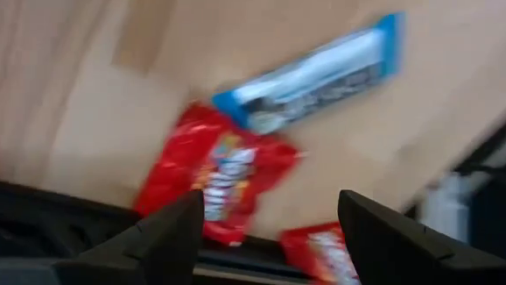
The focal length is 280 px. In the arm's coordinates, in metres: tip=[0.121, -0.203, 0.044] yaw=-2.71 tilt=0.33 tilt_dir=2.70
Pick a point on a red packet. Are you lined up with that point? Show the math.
Red packet: at (221, 178)
Spot straight below the gripper: (247, 139)
Offset right in the picture ~ -0.015 m
Offset up in the picture ~ -0.024 m
Picture right, in the arm's axes = (cos(yaw), sin(yaw)) = (cos(-2.71), sin(-2.71)) = (-0.908, -0.418)
Picture up, in the arm's axes = (-sin(yaw), cos(yaw)) = (0.418, -0.908)
Move = offset right * picture right + offset up * picture up = -0.015 * (-0.908, -0.418) + (-0.024) * (0.418, -0.908) = (0.004, 0.028) m
New position = tip + move = (0.121, -0.203) + (0.004, 0.028) = (0.125, -0.175) m
Length of the move = sqrt(0.004**2 + 0.028**2) = 0.028 m
Lined up (within 0.02 m)? 0.028 >= 0.02, so no
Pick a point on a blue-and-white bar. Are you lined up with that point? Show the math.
Blue-and-white bar: at (312, 74)
Spot straight below the gripper: (247, 139)
Offset right in the picture ~ 0.030 m
Offset up in the picture ~ 0.035 m
Picture right, in the arm's axes = (cos(yaw), sin(yaw)) = (cos(-2.71), sin(-2.71)) = (-0.908, -0.418)
Picture up, in the arm's axes = (-sin(yaw), cos(yaw)) = (0.418, -0.908)
Move = offset right * picture right + offset up * picture up = 0.030 * (-0.908, -0.418) + 0.035 * (0.418, -0.908) = (-0.013, -0.044) m
New position = tip + move = (0.121, -0.203) + (-0.013, -0.044) = (0.108, -0.247) m
Length of the move = sqrt((-0.013)**2 + (-0.044)**2) = 0.046 m
Lined up (within 0.02 m)? 0.046 >= 0.02, so no
